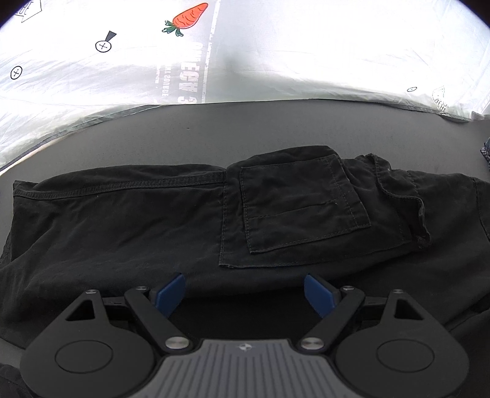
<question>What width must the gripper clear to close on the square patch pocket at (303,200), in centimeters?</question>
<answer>10.5 centimeters</answer>
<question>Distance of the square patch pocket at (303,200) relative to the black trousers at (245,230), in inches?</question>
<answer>2.3 inches</answer>
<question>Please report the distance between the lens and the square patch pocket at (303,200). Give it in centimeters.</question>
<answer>19.9 centimeters</answer>
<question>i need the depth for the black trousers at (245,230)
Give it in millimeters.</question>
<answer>197 millimeters</answer>
